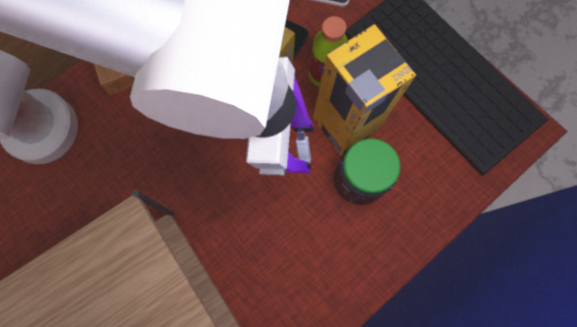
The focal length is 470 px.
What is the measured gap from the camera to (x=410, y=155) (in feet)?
2.358

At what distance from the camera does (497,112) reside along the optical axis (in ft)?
2.359

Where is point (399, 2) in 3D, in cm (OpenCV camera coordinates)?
(17.4, -25.5, 75.8)

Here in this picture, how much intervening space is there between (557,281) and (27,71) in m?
0.697

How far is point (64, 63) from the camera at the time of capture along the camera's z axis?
1239 millimetres

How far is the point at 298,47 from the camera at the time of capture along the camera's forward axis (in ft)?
2.451

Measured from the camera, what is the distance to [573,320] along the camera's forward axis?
47.5cm

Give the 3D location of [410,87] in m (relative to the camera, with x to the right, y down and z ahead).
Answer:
(0.183, -0.114, 0.726)

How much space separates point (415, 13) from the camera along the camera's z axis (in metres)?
0.754

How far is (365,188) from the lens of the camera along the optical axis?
603 millimetres

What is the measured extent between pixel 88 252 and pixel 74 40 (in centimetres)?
30.5

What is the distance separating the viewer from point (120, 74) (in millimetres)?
692

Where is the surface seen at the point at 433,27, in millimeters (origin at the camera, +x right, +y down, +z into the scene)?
(223, -212, 749)

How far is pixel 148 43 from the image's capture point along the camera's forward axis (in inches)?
10.42

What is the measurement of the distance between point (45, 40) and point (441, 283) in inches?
33.51
